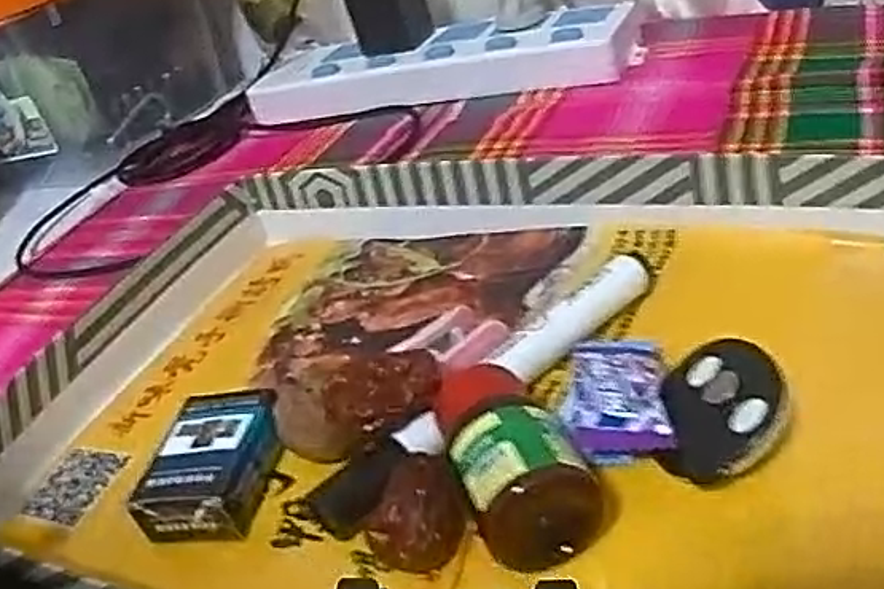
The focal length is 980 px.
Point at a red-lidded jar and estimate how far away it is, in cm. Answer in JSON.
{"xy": [535, 502], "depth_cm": 23.4}
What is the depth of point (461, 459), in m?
0.249
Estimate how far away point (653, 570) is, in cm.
23.6
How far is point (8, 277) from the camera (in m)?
0.547
